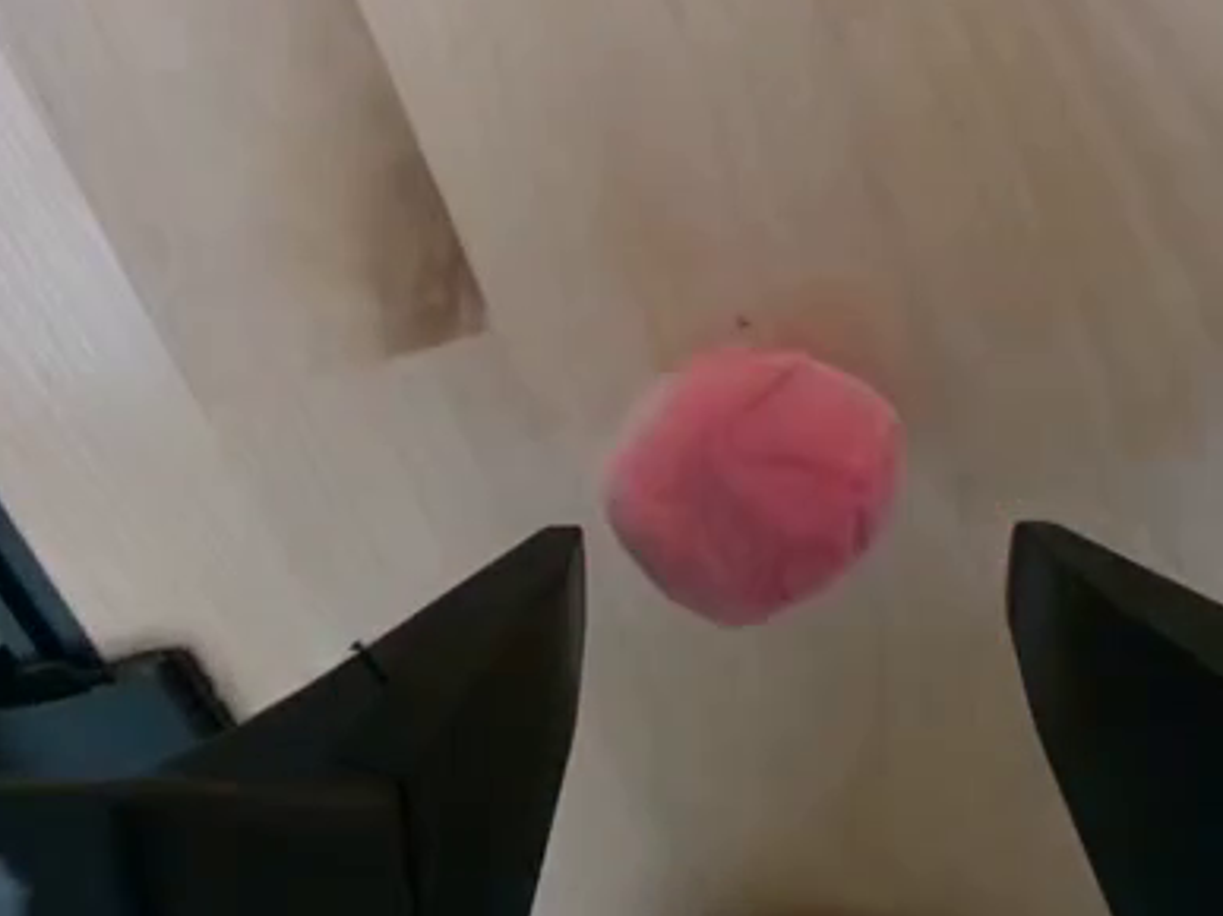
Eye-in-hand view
[request] What's the z-distance of the pinkish-red ball from the camera?
[reply] ~10.2 cm.
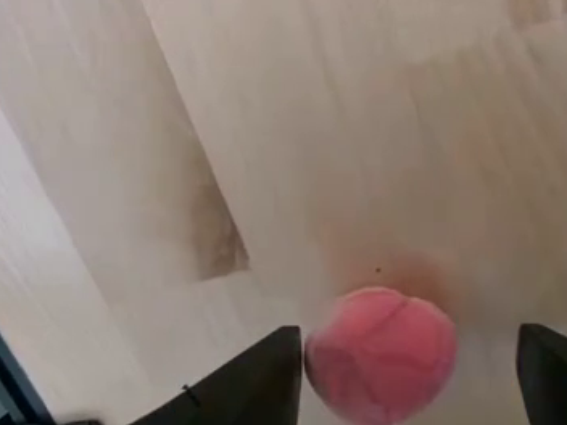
[request] What's the z-distance of the pinkish-red ball from the camera?
[reply] ~10.1 cm.
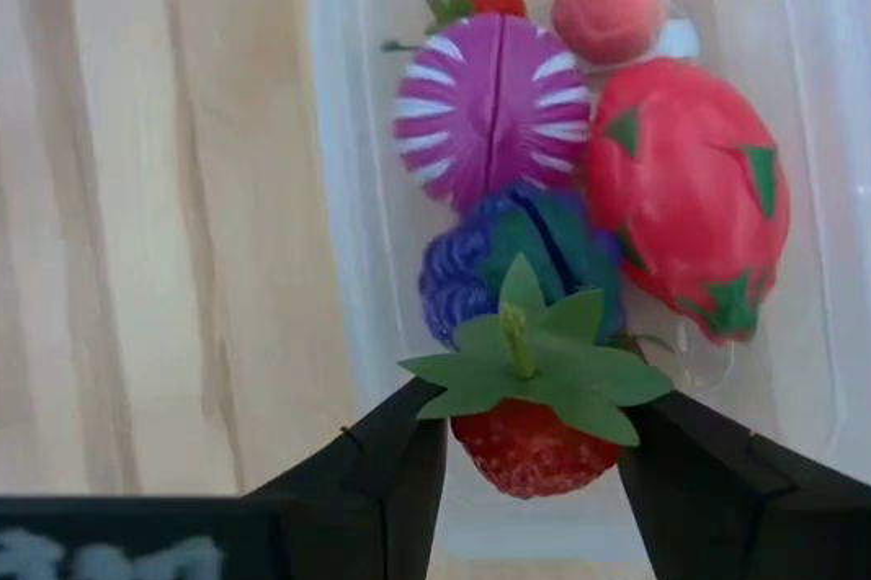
[request] What's the z-distance of the red toy fruit seen at (690, 190) from the camera?
[reply] ~11.7 cm.
